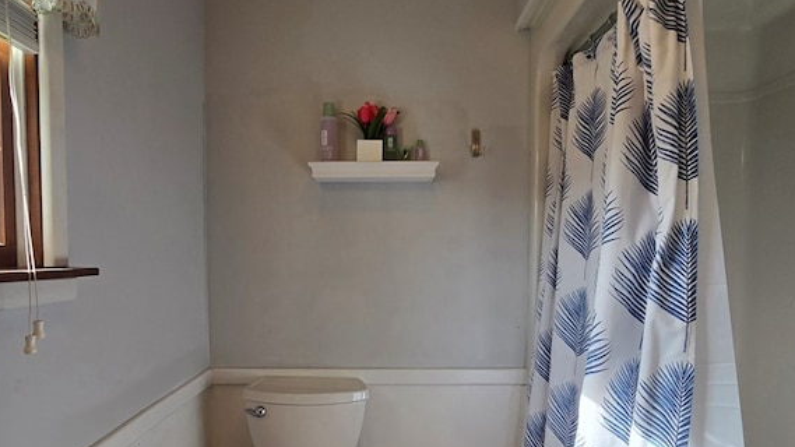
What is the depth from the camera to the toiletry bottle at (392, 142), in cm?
184.5
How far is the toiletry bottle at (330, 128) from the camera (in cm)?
183.5
